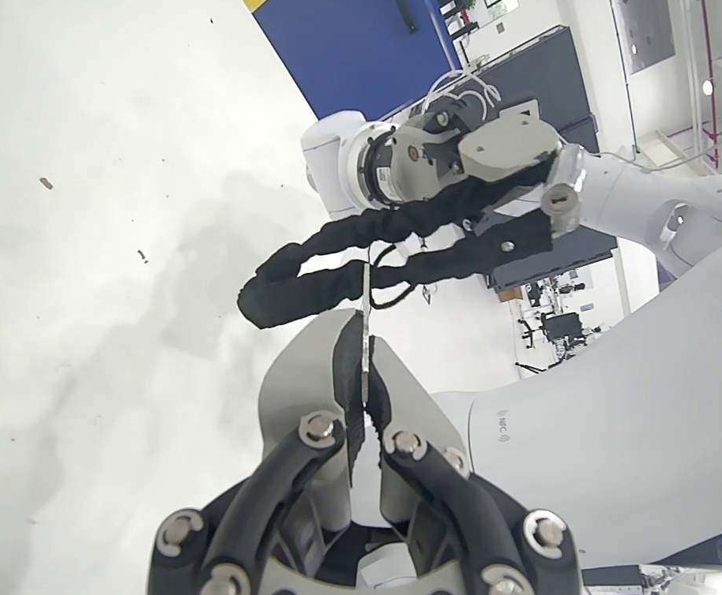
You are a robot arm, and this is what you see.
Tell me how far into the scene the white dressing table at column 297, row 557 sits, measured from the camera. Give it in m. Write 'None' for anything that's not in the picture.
None
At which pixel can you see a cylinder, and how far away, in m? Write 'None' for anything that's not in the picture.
column 565, row 183, 0.201m
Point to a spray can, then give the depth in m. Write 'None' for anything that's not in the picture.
None
